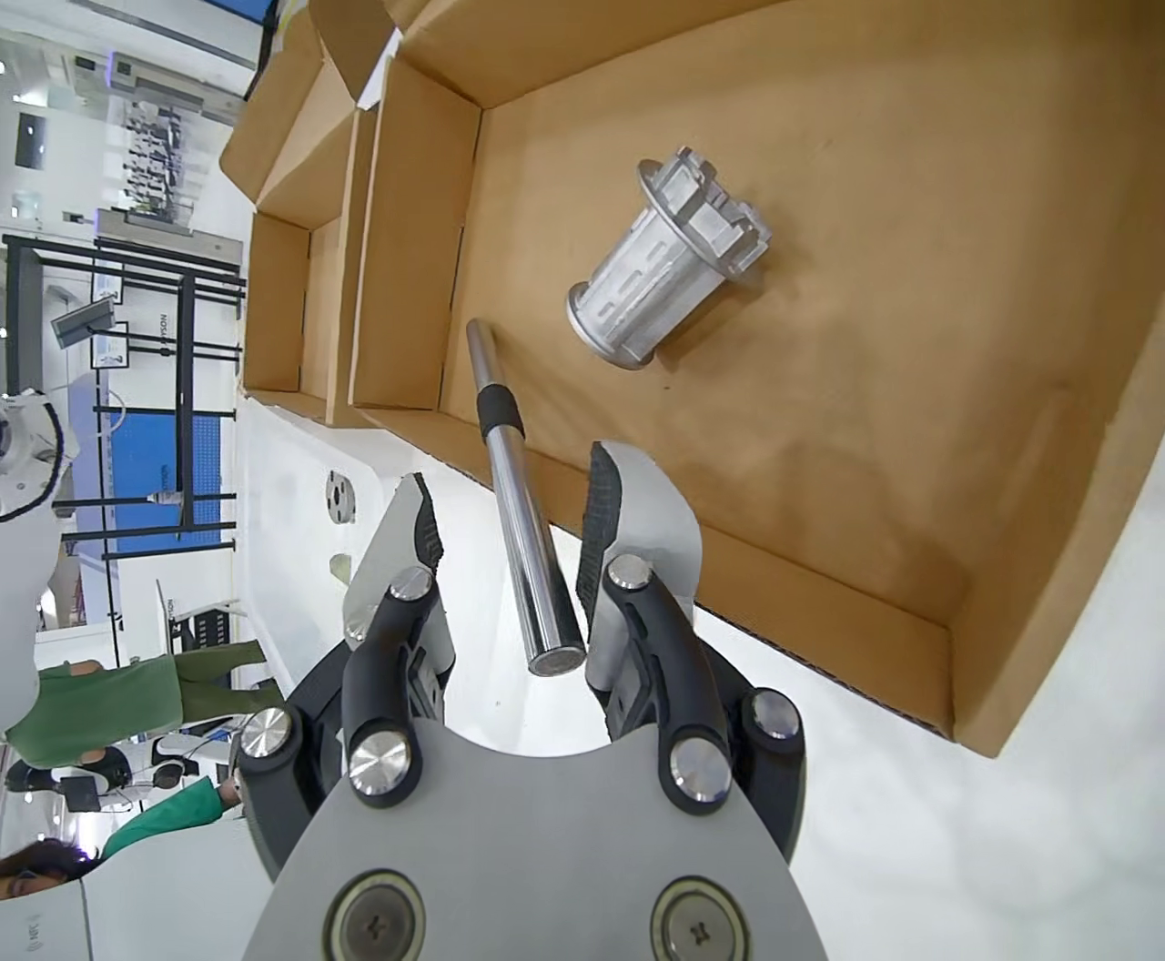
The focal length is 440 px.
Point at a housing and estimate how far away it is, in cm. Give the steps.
Position in the image: (669, 260)
Endpoints: (576, 333), (725, 189)
Size in pixels = √((725 - 576)² + (333 - 189)²) = 207 px
Actual size ≈ 6.9 cm
Depth = focal length · actual size / size in pixels = 440 · 6.9 / 207 = 14.7 cm
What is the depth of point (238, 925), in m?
0.33
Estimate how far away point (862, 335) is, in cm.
13.6
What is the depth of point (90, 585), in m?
3.08
